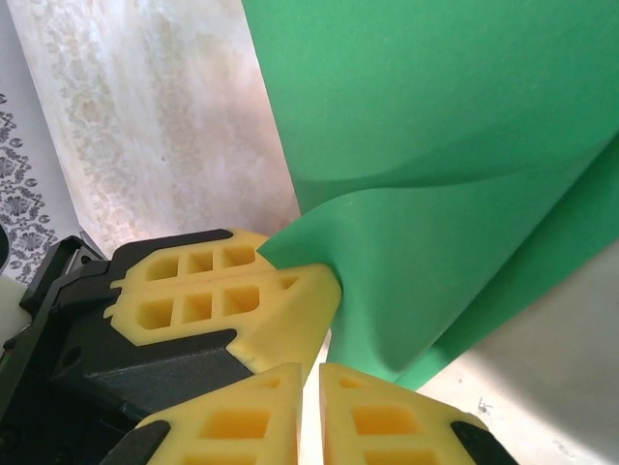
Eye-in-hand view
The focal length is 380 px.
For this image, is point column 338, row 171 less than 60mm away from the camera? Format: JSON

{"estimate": false}

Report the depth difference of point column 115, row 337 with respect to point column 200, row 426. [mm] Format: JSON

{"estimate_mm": 37}

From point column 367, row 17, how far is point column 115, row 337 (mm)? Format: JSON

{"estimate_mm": 100}

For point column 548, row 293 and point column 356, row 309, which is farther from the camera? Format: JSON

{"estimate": "point column 356, row 309"}

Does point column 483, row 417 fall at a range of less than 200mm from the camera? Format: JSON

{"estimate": true}

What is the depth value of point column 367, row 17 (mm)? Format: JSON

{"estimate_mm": 84}

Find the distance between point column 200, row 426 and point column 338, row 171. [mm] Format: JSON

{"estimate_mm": 71}

